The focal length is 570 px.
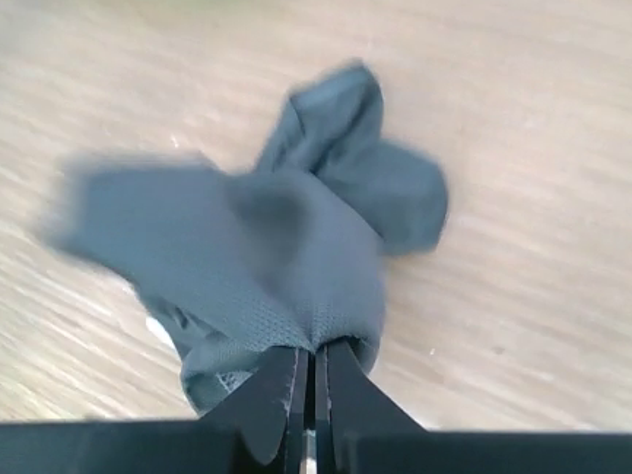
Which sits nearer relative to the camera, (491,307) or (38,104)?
(491,307)

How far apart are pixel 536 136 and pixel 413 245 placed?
0.141 m

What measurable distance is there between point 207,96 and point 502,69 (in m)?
0.281

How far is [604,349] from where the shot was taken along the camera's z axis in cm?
41.9

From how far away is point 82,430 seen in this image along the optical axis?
0.114 feet

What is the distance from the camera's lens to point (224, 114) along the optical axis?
0.564 metres

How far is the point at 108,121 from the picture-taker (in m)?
0.595

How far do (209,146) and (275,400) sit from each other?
490 millimetres

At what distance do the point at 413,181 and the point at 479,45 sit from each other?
153 millimetres

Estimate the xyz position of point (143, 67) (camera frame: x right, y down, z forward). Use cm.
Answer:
(-18.0, -17.6, 60.6)

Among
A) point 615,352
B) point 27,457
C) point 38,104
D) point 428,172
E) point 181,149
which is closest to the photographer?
point 27,457

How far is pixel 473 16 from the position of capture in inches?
21.01

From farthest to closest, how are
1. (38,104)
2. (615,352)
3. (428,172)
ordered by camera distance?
1. (38,104)
2. (428,172)
3. (615,352)

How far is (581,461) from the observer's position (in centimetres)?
3.3

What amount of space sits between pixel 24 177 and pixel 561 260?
1.725ft

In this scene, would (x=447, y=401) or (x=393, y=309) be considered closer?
(x=447, y=401)

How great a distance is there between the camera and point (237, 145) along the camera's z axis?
21.65 inches

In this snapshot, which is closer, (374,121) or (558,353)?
(558,353)

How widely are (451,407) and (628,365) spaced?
13.3 centimetres

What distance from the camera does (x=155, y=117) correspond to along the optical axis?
58.3cm

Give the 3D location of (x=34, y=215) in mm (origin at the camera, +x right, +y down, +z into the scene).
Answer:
(-285, -22, 580)

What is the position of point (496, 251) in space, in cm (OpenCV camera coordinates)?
(14.7, 1.2, 46.1)

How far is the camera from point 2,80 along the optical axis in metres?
0.649
